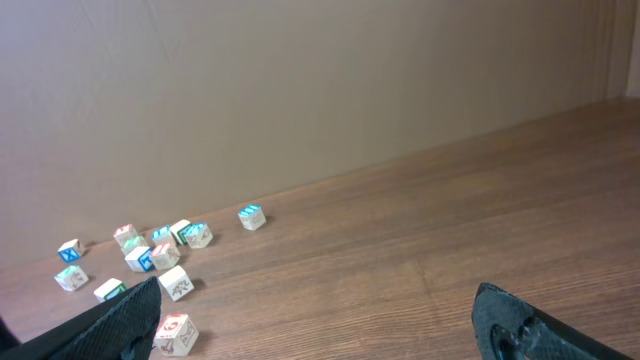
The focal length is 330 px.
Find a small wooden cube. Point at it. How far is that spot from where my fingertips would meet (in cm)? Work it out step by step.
Where the fingertips would meet: at (316, 298), depth ≈ 9.5 cm
Small wooden cube: at (174, 279), depth ≈ 43.0 cm
Forward = object depth − fingertip depth = 43.0 − 9.5 = 33.5 cm
Right of the fingertips ≈ -19.0 cm
Down from the fingertips ≈ 9.9 cm
Distance = √(forward² + right² + down²) = √(33.5² + (-19.0)² + 9.9²) = 39.8 cm
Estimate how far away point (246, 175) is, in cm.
64.2
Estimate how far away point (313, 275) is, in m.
0.402
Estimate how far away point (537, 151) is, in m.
0.517
